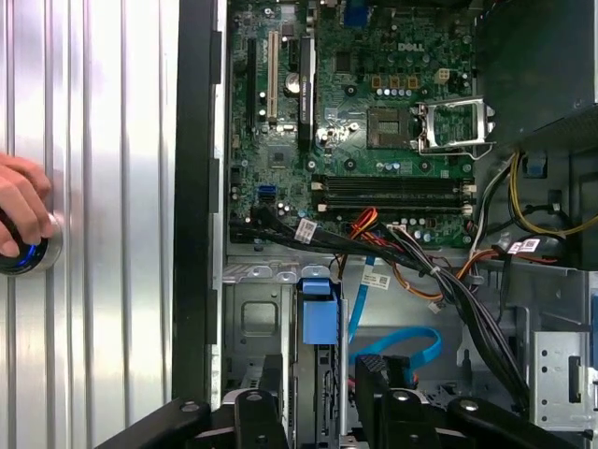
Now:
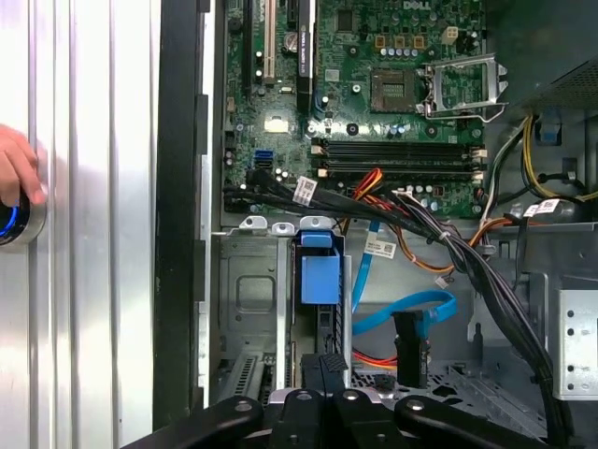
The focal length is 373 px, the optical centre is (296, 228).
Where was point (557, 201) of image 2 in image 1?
[538, 241]
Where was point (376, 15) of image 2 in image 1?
[372, 56]
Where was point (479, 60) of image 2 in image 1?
[469, 101]
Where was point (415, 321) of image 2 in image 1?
[402, 367]
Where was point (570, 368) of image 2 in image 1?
[544, 401]
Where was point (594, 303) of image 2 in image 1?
[566, 344]
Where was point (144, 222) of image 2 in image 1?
[154, 250]
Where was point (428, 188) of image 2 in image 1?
[421, 221]
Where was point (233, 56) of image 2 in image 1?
[237, 95]
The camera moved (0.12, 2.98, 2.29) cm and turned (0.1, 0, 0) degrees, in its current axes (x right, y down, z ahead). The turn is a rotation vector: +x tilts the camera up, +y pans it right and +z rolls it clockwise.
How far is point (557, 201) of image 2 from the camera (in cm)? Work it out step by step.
Match in image 1: (538, 241)
Lens distortion: small
With the camera's turn undone = (538, 241) rotated by (-0.1, 0, 0) degrees = (538, 242)
Parallax in y = 242 - 201 = 41 px
Pixels from centre = 242 - 228 = 14 px
Depth = (focal length * move down - pixels from centre * move ahead) / parallax = (373 * 2.98 - 14 * 2.29) / 41 = (1111.54 - 32.06) / 41 = 1079.48 / 41 = 26.3 cm
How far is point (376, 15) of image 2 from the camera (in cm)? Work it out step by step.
Match in image 1: (372, 56)
Lens distortion: small
With the camera's turn undone = (372, 56) rotated by (-0.1, 0, 0) degrees = (372, 57)
Parallax in y = 57 - 15 = 42 px
Pixels from centre = 57 - 228 = -171 px
Depth = (focal length * move down - pixels from centre * move ahead) / parallax = (373 * 2.98 - (-171) * 2.29) / 42 = (1111.54 - (-391.59)) / 42 = 1503.13 / 42 = 35.8 cm
